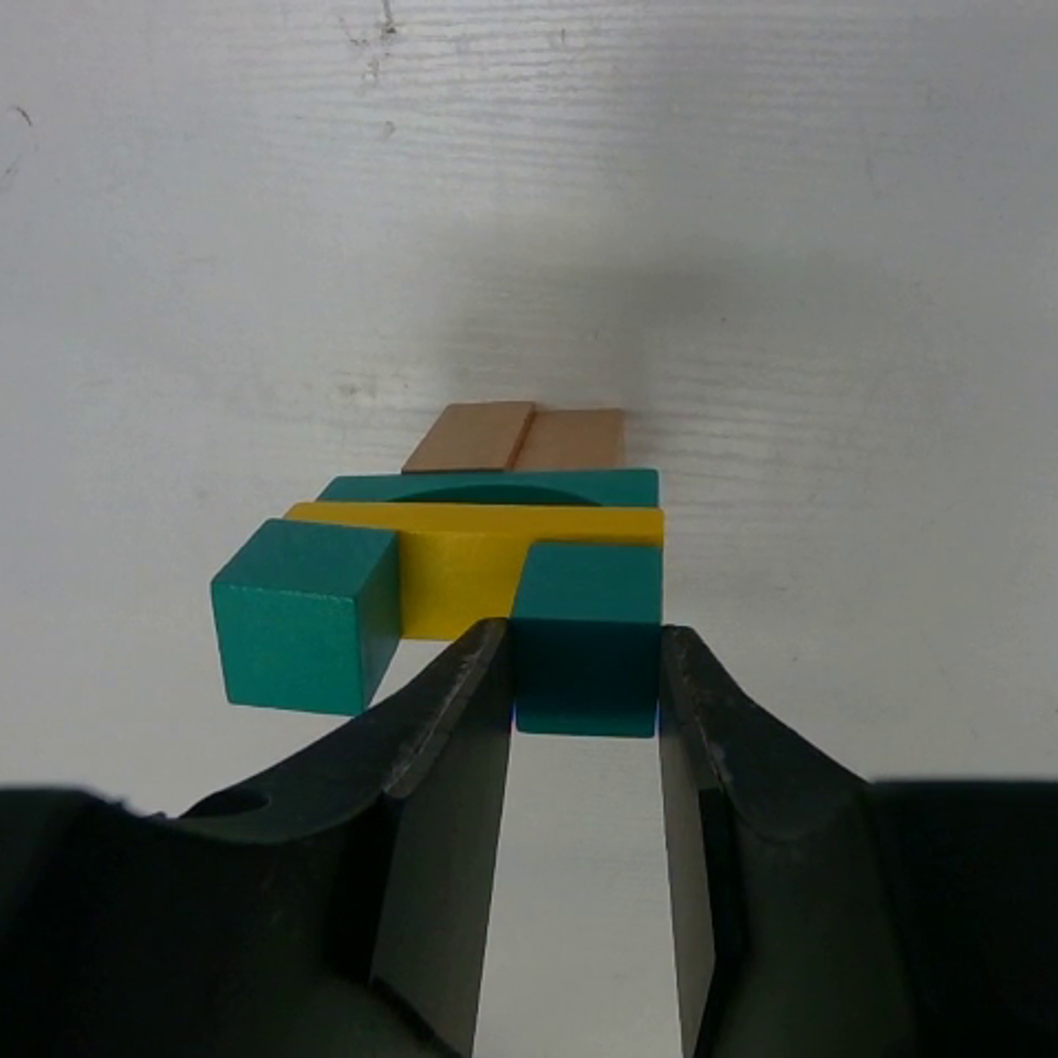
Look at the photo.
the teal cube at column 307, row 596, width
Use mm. 32 mm
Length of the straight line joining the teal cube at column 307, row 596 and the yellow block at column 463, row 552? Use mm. 32 mm
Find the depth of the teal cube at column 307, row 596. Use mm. 140 mm
